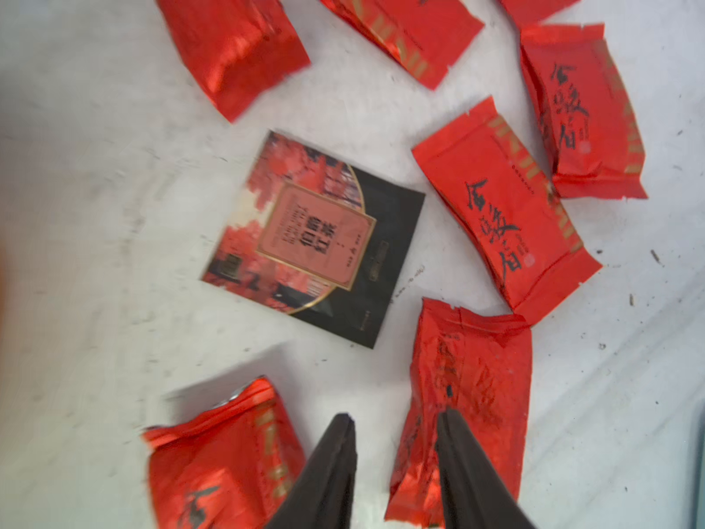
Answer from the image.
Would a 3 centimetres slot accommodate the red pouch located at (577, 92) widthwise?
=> No
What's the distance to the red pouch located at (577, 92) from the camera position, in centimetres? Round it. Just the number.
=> 16
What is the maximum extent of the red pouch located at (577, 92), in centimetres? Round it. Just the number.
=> 10
